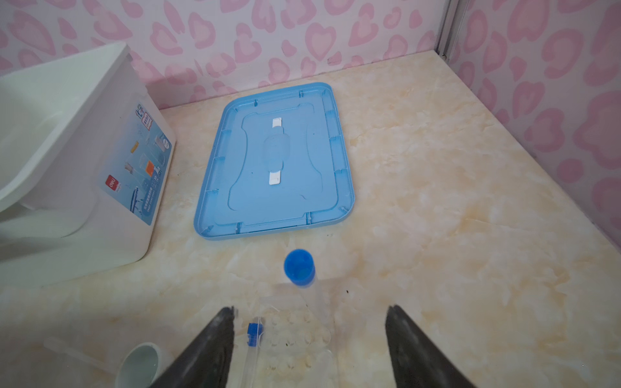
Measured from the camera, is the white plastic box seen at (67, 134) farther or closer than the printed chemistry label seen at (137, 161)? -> closer
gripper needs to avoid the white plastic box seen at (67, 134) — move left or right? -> right
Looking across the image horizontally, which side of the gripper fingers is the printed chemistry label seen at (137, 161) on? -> left
